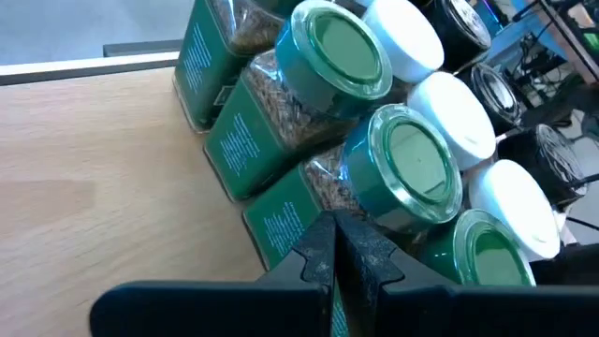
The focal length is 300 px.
The green-lidded jars at (402, 169) and the surface at (320, 175) are 3 centimeters apart.
Weighing the green-lidded jars at (402, 169) against the surface at (121, 93) for camera distance, the nearer is the green-lidded jars at (402, 169).
Measured point to point, the green-labelled jar at (286, 219) and the surface at (416, 132) are 6 centimeters apart.
Compared with the surface at (320, 175), the surface at (152, 146) is farther from the lens by 5 centimeters.
Weighing the surface at (416, 132) against the green-labelled jar at (286, 219) for camera distance, the nearer is the surface at (416, 132).
Looking at the surface at (132, 108) and the surface at (234, 65), what sits nearer the lens is the surface at (234, 65).
distance from the surface at (121, 93) to the surface at (234, 65) is roughly 7 centimeters
The surface at (104, 189) lies at roughly 15 centimeters from the camera.
